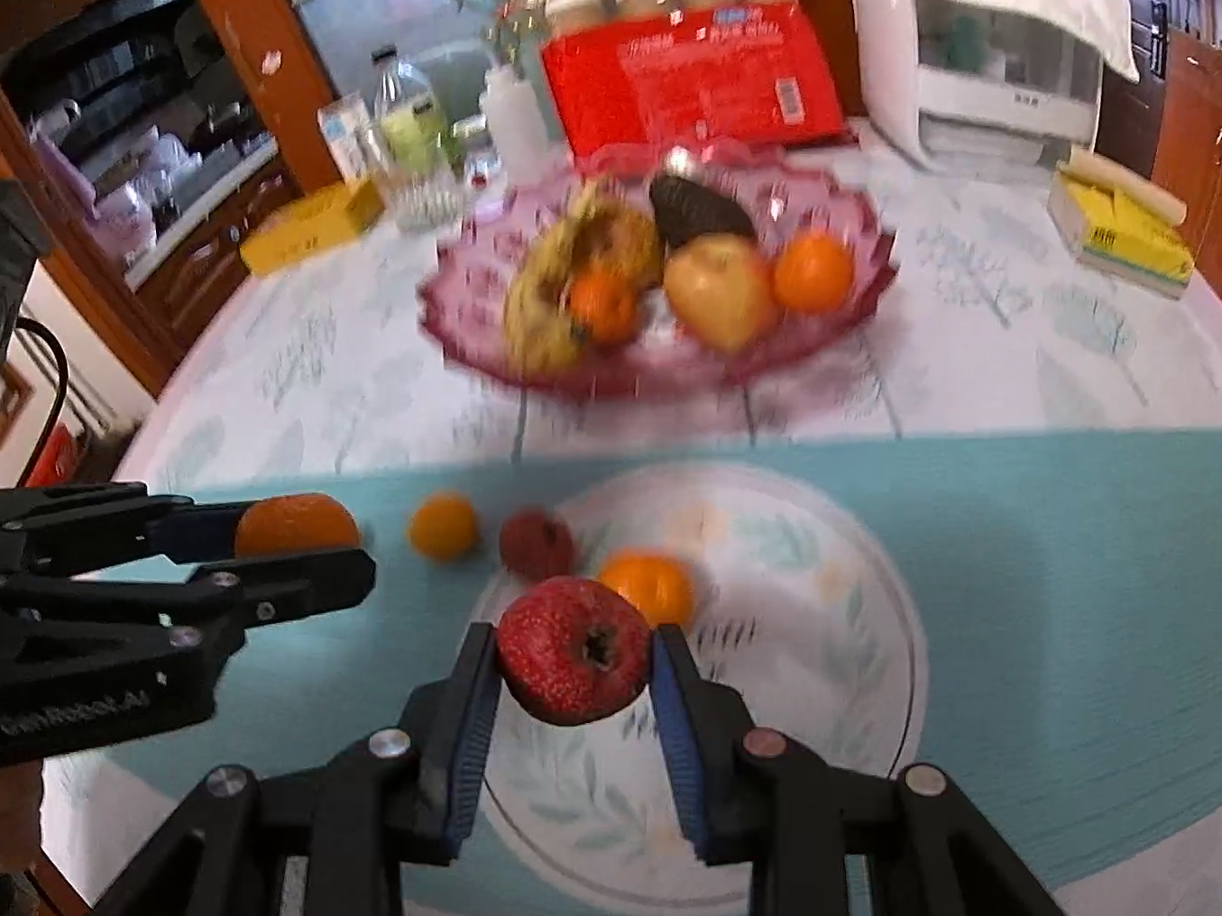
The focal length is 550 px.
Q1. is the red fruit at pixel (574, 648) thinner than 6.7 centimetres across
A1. yes

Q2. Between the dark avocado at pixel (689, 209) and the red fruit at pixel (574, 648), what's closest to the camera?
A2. the red fruit

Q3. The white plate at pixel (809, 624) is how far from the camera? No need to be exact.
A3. approximately 21 centimetres

